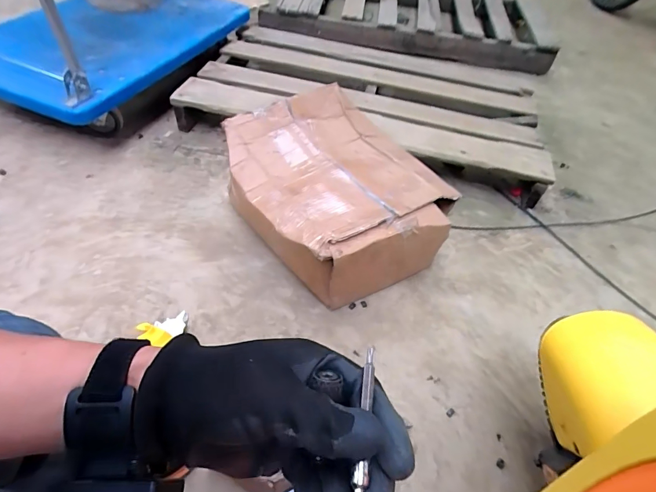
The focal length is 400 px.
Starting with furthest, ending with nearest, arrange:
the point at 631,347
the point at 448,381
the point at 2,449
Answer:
the point at 448,381
the point at 631,347
the point at 2,449

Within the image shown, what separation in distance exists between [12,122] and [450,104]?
1.388 m

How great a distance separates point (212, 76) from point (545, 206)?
43.38 inches

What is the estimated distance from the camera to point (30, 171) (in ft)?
3.565

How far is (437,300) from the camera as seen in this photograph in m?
0.934

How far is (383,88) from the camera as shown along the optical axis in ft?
4.570

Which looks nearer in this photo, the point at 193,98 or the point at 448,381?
the point at 448,381

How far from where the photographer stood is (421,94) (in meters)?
1.389

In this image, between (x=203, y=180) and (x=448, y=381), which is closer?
(x=448, y=381)

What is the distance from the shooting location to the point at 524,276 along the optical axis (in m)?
1.003

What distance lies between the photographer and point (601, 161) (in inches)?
52.81

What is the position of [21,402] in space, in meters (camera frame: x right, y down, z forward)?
(-0.164, 0.083, 0.214)

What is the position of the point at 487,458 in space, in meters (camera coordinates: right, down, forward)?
(0.287, 0.382, 0.724)

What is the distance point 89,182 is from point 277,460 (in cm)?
109.9

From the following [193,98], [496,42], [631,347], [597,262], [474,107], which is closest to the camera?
[631,347]

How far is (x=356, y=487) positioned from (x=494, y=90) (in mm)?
1538

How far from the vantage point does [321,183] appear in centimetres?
83.9

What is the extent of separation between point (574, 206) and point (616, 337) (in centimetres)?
89.4

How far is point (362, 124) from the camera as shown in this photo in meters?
1.050

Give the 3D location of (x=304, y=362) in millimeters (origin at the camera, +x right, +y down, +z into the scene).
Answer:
(-14, 67, 233)

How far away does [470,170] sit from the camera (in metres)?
1.178

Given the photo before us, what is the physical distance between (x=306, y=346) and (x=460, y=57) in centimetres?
180.2

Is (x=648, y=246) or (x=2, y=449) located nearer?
(x=2, y=449)
